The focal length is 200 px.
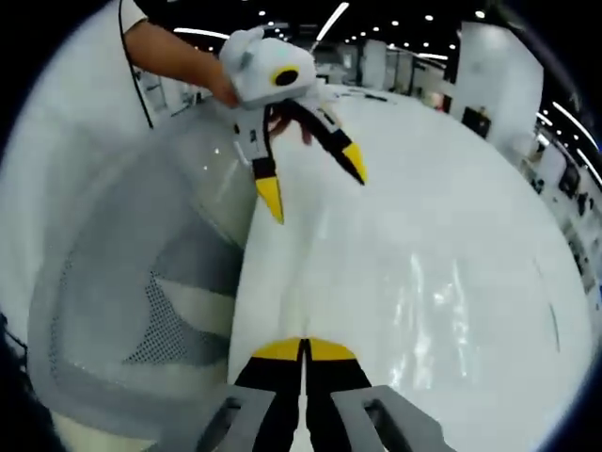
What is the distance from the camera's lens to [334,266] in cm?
21.7

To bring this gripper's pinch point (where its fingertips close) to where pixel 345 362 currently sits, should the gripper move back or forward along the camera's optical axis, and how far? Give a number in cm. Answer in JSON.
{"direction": "back", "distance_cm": 5.0}

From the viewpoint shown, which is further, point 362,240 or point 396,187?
point 396,187

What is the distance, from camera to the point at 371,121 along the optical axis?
0.54m

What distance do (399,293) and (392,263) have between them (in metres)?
0.04

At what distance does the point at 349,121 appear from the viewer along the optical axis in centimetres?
53.1

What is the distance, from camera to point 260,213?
0.27 metres

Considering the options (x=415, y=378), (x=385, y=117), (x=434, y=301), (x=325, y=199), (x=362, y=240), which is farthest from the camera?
(x=385, y=117)

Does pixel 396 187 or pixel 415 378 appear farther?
pixel 396 187

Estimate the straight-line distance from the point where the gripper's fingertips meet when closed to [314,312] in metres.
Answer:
0.06

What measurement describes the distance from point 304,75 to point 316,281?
0.680ft

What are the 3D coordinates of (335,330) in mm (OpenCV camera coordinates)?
(32, 86, 172)

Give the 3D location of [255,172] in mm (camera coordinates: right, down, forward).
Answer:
(-45, -65, 182)

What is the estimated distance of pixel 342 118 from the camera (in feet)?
1.80

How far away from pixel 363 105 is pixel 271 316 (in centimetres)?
89.0

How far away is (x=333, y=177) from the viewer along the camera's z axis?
0.32 meters

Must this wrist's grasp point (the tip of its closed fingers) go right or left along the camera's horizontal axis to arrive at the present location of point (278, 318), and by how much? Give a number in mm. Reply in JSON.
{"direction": "left", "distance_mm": 33}

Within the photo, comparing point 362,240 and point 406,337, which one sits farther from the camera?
point 362,240

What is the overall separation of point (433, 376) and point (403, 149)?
0.48 m

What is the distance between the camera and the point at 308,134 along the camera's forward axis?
0.22 m

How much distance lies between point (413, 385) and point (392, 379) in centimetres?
2.5

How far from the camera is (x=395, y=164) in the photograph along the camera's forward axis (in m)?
0.36

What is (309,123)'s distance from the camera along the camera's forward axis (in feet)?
0.64

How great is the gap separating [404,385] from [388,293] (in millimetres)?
102

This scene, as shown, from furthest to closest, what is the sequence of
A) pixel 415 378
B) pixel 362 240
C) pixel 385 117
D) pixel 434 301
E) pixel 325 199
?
pixel 385 117 → pixel 325 199 → pixel 362 240 → pixel 434 301 → pixel 415 378

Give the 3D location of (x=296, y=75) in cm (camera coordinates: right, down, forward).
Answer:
(-0.5, -14.9, 13.6)

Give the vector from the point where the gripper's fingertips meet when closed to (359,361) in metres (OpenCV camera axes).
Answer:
(0.042, 0.056, 0.025)
